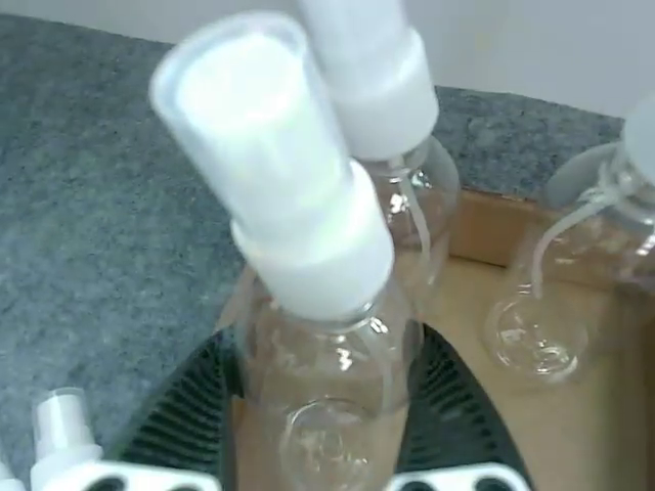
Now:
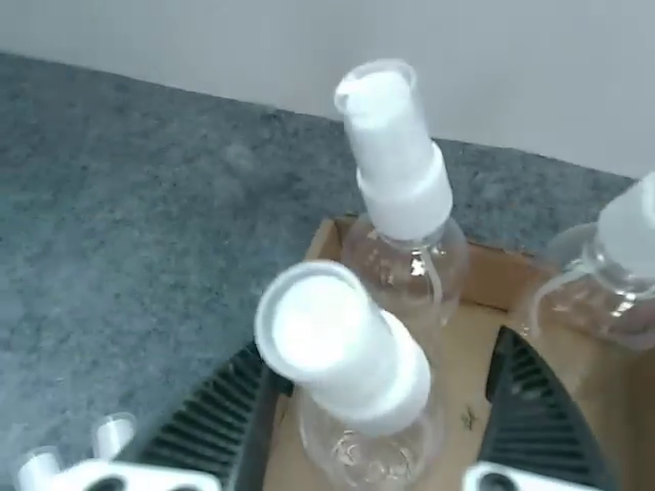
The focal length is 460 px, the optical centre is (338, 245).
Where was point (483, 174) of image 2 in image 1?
[478, 120]
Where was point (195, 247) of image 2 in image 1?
[157, 205]
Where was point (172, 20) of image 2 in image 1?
out of view
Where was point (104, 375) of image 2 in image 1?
[53, 348]
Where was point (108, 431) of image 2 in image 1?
[50, 408]
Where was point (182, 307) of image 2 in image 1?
[142, 271]
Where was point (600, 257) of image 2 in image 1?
[625, 180]
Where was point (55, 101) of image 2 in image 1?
[9, 55]
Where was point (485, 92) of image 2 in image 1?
[480, 26]
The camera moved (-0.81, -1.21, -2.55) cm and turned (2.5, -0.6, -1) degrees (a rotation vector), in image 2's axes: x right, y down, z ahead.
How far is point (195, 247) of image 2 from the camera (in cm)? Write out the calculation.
Same point in image 1: (157, 205)
Lens distortion: small
With the camera's turn undone = (157, 205) rotated by (-2.5, 0.6, 1) degrees = (164, 222)
Parallax in x = 164 - 195 = -31 px
Pixels from centre = 164 - 338 = -174 px
Depth = (focal length · move right - pixels from centre · move ahead) / parallax = (460 · (-0.81) - (-174) · (-2.55)) / (-31) = (-372.6 - 443.7) / (-31) = -816.3 / (-31) = 26.3 cm
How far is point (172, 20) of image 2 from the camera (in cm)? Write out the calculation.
Same point in image 1: out of view, so can't triangulate
Depth ≈ 30.4 cm
